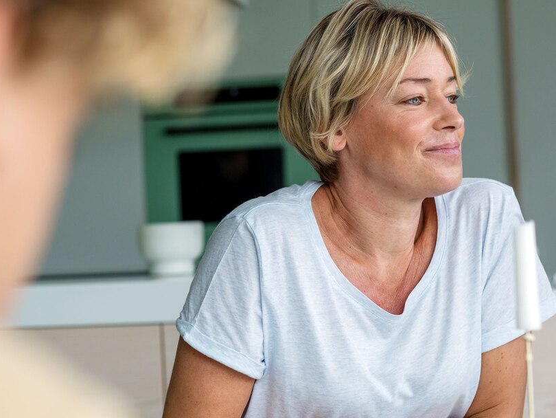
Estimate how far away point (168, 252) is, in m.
2.633
